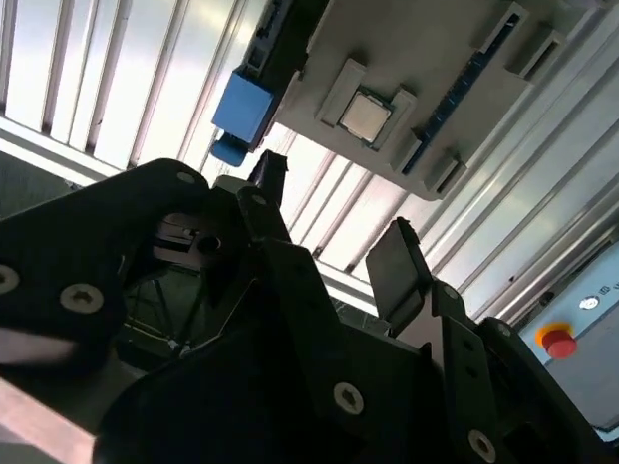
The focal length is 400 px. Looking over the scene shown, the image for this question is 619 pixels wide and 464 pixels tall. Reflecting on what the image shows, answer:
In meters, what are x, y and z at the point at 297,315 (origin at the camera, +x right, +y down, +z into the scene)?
(-0.002, 0.016, 0.076)

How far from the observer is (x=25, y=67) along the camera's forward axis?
330mm

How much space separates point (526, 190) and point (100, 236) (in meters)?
0.382

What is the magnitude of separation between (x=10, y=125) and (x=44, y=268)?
38.4cm

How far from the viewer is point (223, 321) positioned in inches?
3.73

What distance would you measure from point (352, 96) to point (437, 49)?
73 mm

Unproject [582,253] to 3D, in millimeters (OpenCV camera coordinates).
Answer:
(279, 22, 400)

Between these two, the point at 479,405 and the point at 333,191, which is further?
the point at 333,191

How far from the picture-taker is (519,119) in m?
0.333

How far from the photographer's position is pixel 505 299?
0.436 meters

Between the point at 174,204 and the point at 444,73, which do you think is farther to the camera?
the point at 444,73

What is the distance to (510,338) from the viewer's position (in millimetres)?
110

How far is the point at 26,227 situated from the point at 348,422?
6.4 cm

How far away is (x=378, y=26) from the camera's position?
294mm

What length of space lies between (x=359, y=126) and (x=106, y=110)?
0.223 meters

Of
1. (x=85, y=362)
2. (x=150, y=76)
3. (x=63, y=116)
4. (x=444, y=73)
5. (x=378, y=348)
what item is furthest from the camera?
(x=63, y=116)

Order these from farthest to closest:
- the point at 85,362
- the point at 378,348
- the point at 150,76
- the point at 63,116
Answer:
the point at 63,116
the point at 150,76
the point at 378,348
the point at 85,362

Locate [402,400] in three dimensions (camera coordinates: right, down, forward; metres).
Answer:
(0.018, 0.034, 0.079)

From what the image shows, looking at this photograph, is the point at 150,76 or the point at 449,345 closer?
the point at 449,345

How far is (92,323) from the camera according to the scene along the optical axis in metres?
0.061

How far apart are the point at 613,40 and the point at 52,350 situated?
39.8cm

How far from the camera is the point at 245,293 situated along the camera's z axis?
0.301 ft

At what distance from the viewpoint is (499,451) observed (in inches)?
2.74
